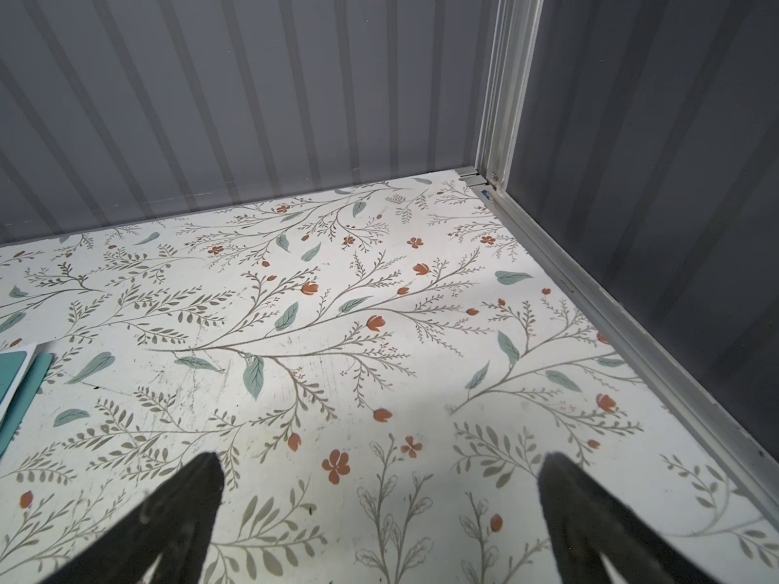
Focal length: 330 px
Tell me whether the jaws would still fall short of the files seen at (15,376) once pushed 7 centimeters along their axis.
yes
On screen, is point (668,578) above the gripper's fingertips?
no
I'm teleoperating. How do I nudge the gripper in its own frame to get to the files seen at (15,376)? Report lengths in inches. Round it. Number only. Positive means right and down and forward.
(-11, 3, 5)
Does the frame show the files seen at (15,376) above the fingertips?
yes
